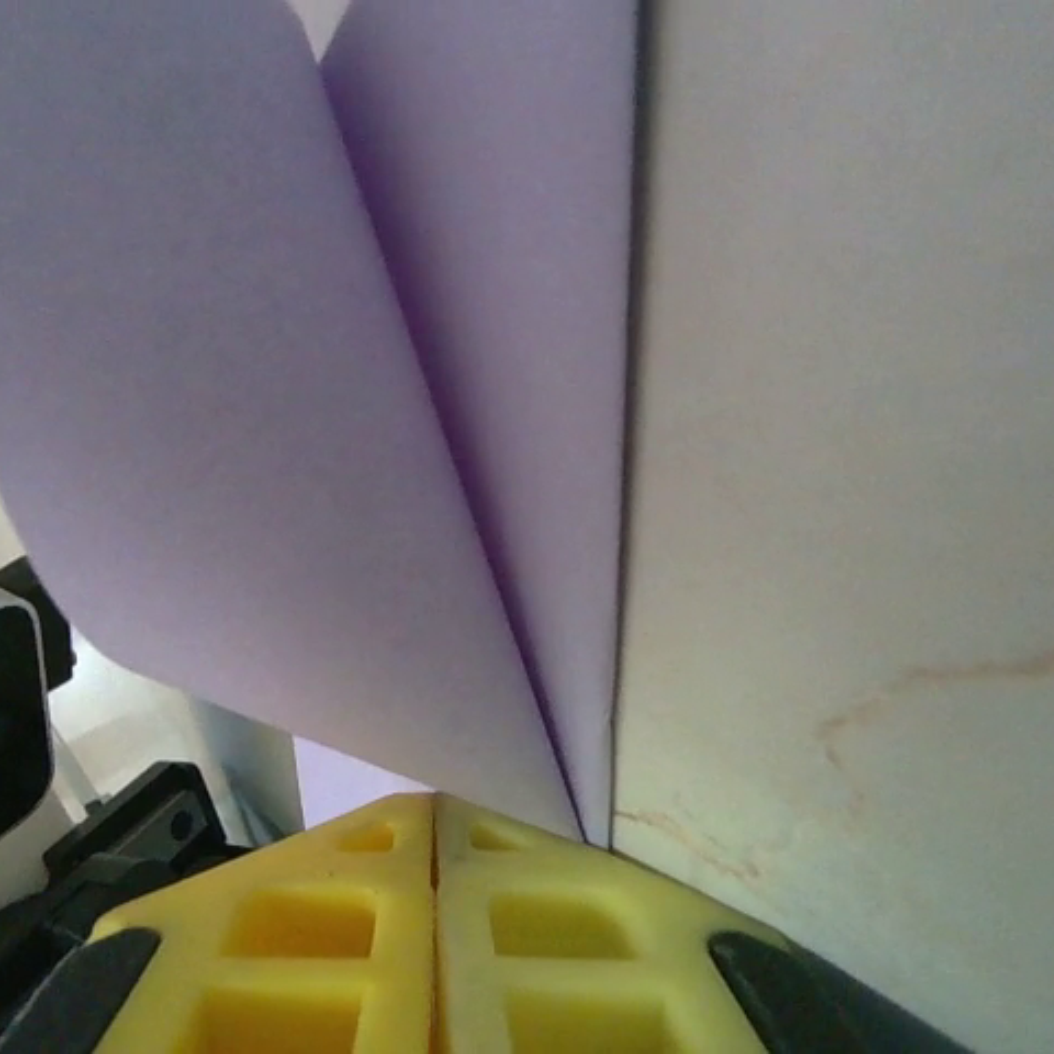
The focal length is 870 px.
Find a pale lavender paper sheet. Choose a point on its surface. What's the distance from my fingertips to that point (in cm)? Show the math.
Where the fingertips would meet: pixel (436, 835), depth ≈ 9.4 cm
Pale lavender paper sheet: pixel (128, 203), depth ≈ 6.4 cm
Forward = object depth - fingertip depth = 6.4 - 9.4 = -3.0 cm
Right of the fingertips ≈ -2.3 cm
Down from the fingertips ≈ -5.8 cm
Straight-line distance = √(forward² + right² + down²) = √((-3.0)² + (-2.3)² + (-5.8)²) = 6.9 cm
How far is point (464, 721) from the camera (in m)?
0.074
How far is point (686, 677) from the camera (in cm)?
6.1
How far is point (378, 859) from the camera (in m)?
0.075
